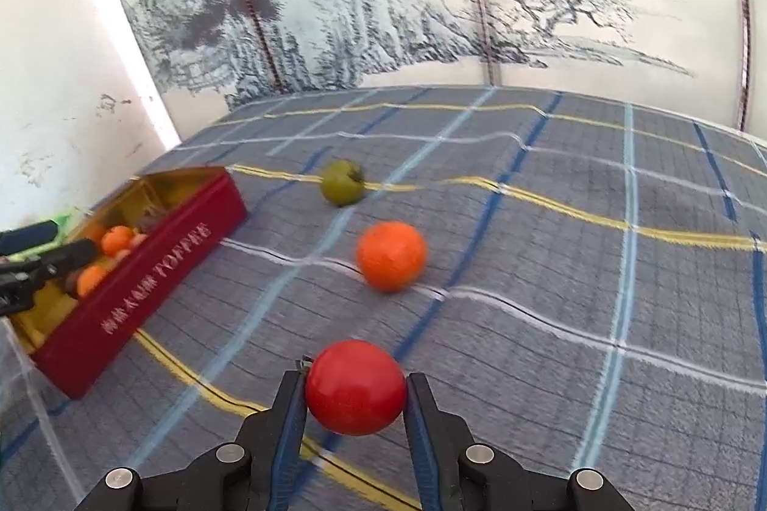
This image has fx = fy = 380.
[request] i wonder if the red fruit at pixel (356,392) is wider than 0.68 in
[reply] Yes
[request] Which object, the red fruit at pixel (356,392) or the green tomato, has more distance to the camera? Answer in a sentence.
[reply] Between the red fruit at pixel (356,392) and the green tomato, the more distant from the lens is the green tomato.
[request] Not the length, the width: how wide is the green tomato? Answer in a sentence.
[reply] The physical width of the green tomato comes out to 1.4 in.
